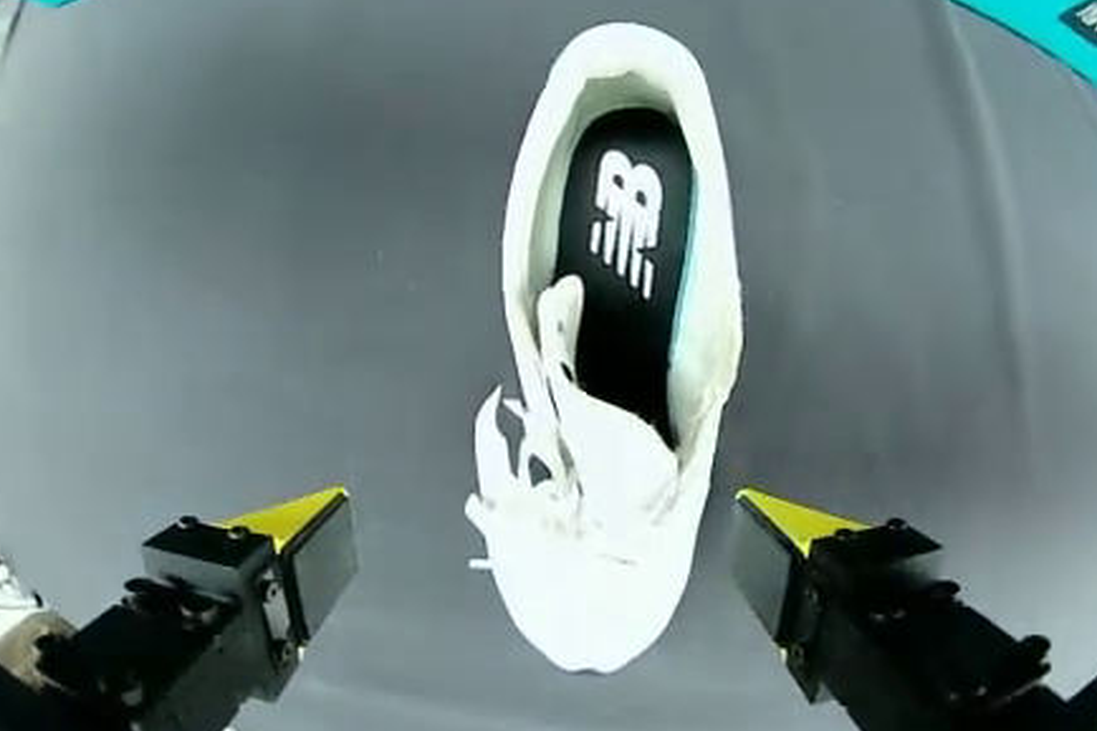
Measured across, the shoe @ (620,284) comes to 7.5 centimetres.
